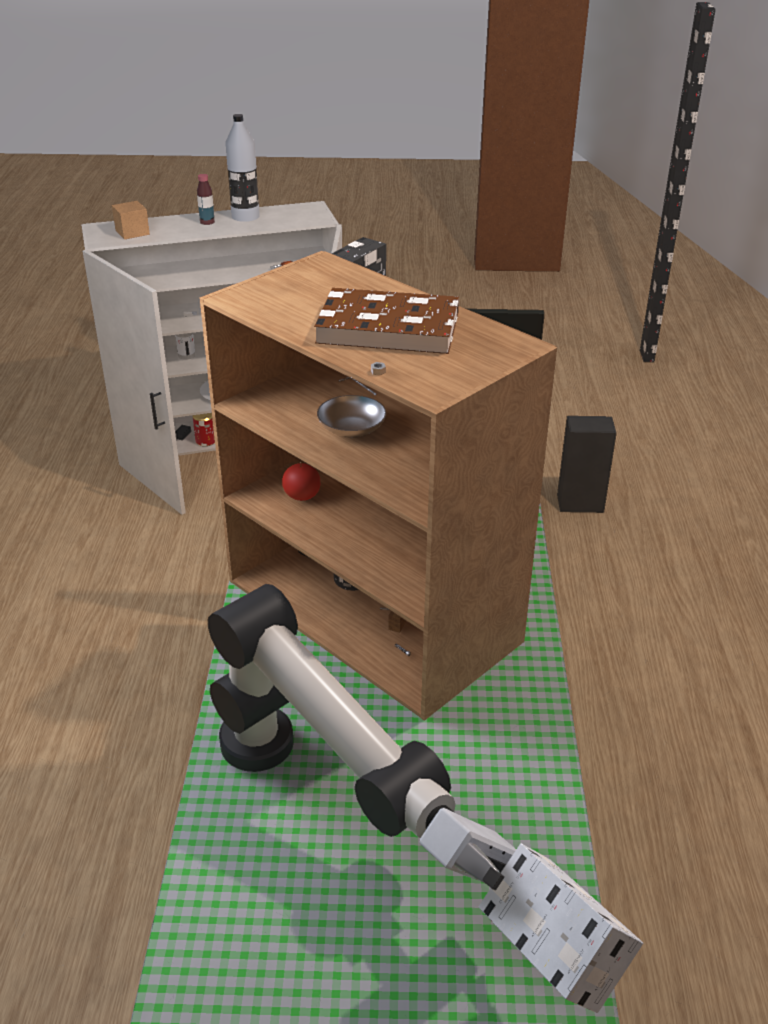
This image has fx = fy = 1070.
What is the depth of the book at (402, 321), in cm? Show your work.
Actual size ~ 20.3 cm
Endpoints: (320, 315), (454, 325)
Apparent size = sqrt((454 - 320)**2 + (325 - 315)**2) = 134 px
Depth = focal length * actual size / apparent size = 1070 * 20.3 / 134 = 162.1 cm
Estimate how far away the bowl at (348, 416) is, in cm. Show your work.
Actual size ~ 11.3 cm
Endpoints: (317, 416), (385, 416)
Apparent size = 385 - 317 = 68 px
Depth = focal length * actual size / apparent size = 1070 * 11.3 / 68 = 177.8 cm
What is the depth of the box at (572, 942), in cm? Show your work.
Actual size ~ 17.6 cm
Endpoints: (503, 880), (617, 982)
Apparent size = sqrt((617 - 503)**2 + (982 - 880)**2) = 153 px
Depth = focal length * actual size / apparent size = 1070 * 17.6 / 153 = 123.1 cm
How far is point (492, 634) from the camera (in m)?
1.84
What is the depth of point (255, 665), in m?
1.58
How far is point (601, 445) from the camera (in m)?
3.24
